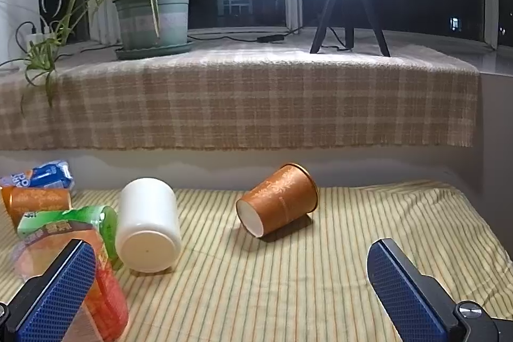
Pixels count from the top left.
### Starting at the middle of the photo, does the path to the white cup @ 147,219 head towards or away from the left border?
towards

### Pushed sideways the long way to the frame's border, which border does the white cup @ 147,219 hit, right or left?
right

